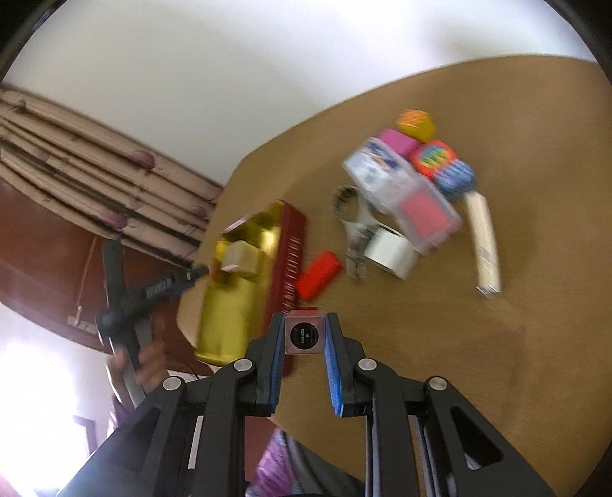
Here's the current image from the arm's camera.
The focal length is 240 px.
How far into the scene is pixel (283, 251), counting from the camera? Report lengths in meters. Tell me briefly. 0.296m from the camera.
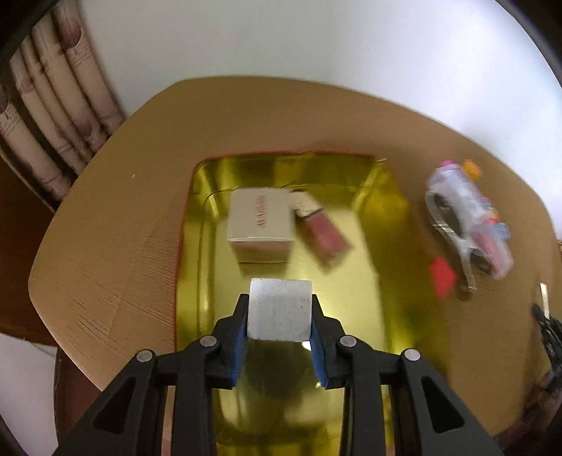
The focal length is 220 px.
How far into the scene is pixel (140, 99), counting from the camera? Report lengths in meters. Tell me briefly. 0.504m from the camera.
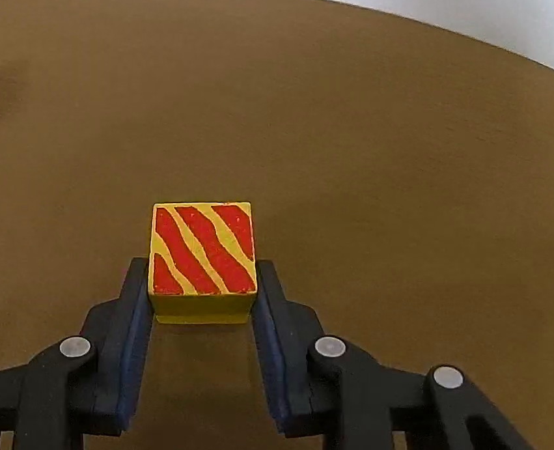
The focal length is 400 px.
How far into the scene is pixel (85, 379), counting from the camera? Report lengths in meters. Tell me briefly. 0.067m from the camera.
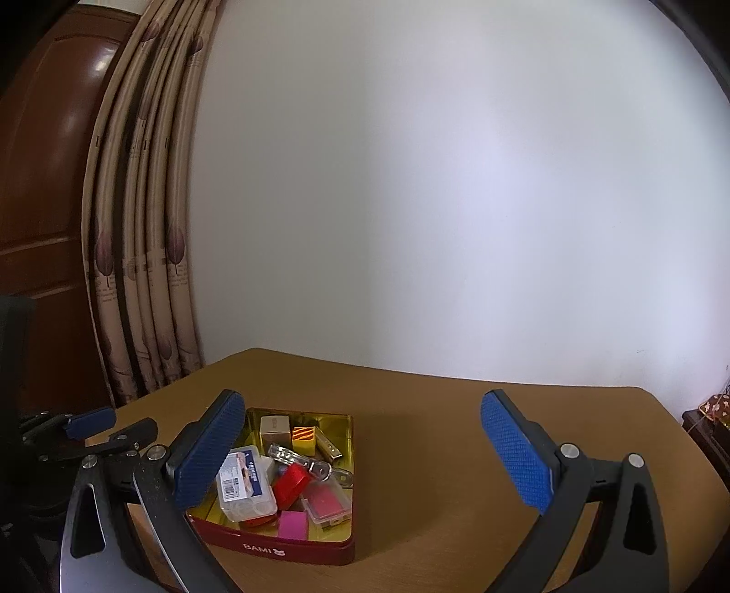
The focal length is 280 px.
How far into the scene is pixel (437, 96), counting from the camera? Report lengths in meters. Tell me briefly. 0.543m from the camera.
